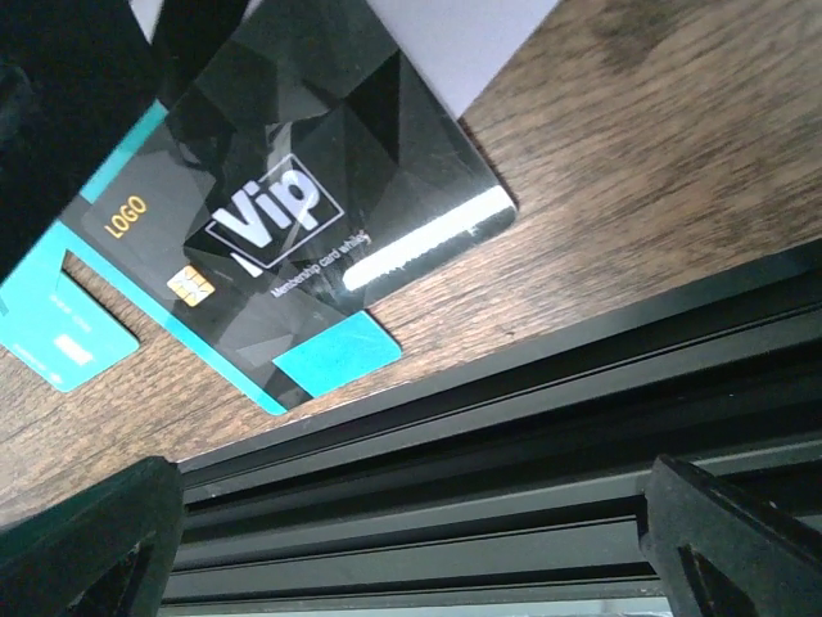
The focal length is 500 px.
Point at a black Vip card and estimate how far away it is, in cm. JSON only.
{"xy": [306, 183], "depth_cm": 9.6}
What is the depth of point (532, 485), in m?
0.137
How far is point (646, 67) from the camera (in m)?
0.072
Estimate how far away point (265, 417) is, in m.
0.151
